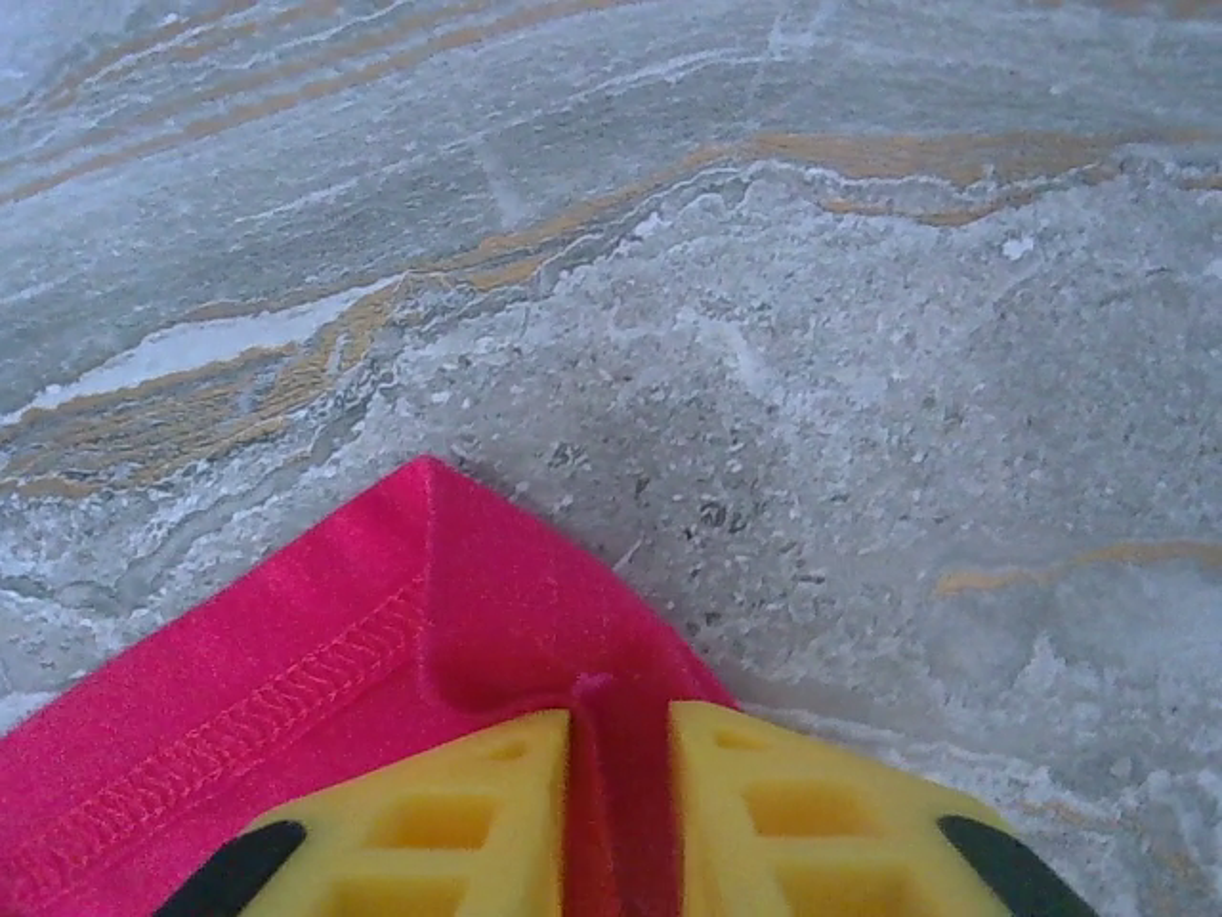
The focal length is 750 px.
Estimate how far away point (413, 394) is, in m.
0.10
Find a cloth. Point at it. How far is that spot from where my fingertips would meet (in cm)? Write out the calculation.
Where the fingertips would meet: pixel (622, 741), depth ≈ 9.3 cm
Cloth: pixel (430, 616), depth ≈ 9.4 cm
Ahead = object depth − fingertip depth = 9.4 − 9.3 = 0.1 cm
Right of the fingertips ≈ -2.4 cm
Down from the fingertips ≈ -1.6 cm
Total distance = √(ahead² + right² + down²) = √(0.1² + (-2.4)² + (-1.6)²) = 2.9 cm
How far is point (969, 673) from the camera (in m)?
0.10
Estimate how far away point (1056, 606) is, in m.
0.10
